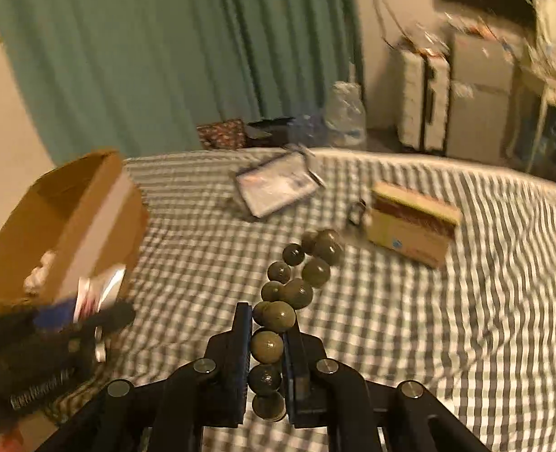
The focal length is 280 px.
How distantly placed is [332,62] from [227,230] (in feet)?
5.88

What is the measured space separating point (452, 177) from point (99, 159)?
1.850 ft

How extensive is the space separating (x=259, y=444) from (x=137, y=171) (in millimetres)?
574

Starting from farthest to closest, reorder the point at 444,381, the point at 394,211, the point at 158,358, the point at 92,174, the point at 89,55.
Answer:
the point at 89,55 > the point at 92,174 > the point at 394,211 > the point at 158,358 > the point at 444,381

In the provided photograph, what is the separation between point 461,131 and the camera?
4.338 feet

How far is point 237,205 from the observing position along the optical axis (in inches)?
17.32

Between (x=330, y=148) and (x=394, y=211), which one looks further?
(x=330, y=148)

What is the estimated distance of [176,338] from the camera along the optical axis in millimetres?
289

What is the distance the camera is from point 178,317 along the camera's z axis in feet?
1.02

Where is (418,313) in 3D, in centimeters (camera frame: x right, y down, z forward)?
(15.6, 9.4, 27.1)

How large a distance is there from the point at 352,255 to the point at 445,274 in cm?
12.4

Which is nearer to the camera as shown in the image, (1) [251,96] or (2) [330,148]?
(2) [330,148]

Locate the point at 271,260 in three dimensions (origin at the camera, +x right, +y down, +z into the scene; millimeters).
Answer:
(-9, 43, 356)

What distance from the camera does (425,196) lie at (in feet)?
0.95

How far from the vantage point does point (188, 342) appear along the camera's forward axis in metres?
0.28

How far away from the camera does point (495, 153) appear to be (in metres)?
1.35

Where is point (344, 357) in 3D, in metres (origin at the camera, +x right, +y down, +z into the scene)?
(0.067, 0.129, 0.250)

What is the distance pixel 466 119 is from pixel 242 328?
1.73 metres

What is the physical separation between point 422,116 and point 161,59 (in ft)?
4.68

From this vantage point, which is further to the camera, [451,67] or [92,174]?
[451,67]

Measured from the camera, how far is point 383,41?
1.44 meters

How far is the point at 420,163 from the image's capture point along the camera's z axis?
0.43 m

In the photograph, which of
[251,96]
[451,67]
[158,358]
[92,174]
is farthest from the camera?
[251,96]
